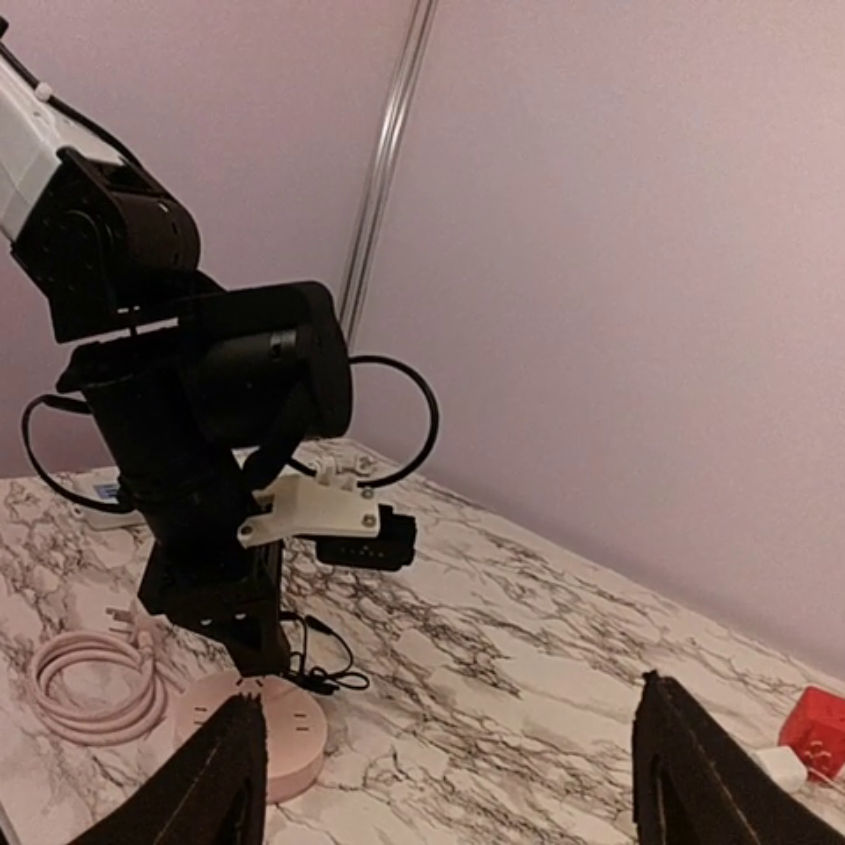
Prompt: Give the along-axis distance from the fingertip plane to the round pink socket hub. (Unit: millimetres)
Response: 177

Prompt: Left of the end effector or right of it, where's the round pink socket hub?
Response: left

